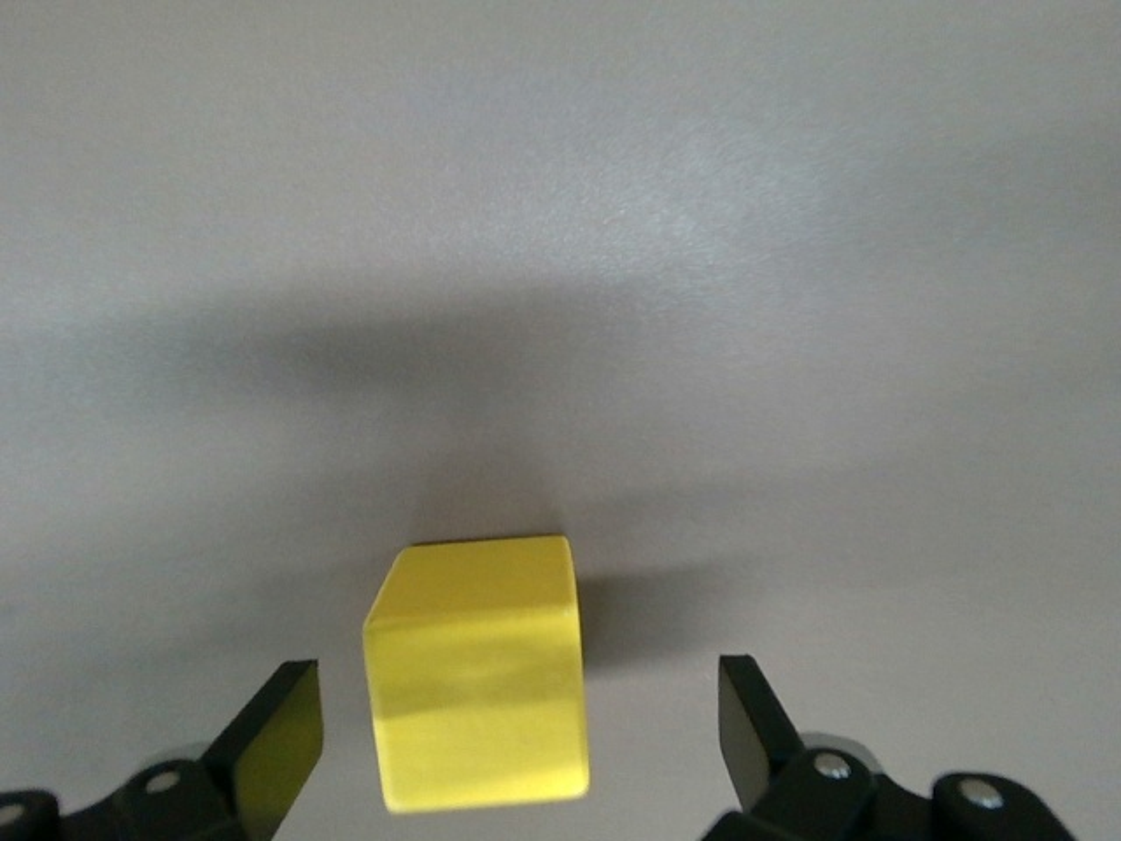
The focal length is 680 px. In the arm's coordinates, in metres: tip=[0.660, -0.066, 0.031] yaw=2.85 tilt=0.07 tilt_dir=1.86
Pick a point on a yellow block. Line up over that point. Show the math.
Yellow block: pixel (473, 622)
Spot straight below the gripper: (520, 670)
Error right in the picture ≈ -0.010 m
Error up in the picture ≈ 0.016 m
Picture right, in the arm's axes = (cos(yaw), sin(yaw)) = (cos(2.85), sin(2.85)) = (-0.958, 0.287)
Picture up, in the arm's axes = (-sin(yaw), cos(yaw)) = (-0.287, -0.958)
Move = error right × picture right + error up × picture up = -0.010 × (-0.958, 0.287) + 0.016 × (-0.287, -0.958) = (0.005, -0.018) m
Goal = tip + move = (0.660, -0.066) + (0.005, -0.018) = (0.665, -0.084) m
Length of the move = √(0.005² + (-0.018)²) = 0.019 m
Lined up before moving (within 0.02 m)? 0.019 < 0.02, so yes
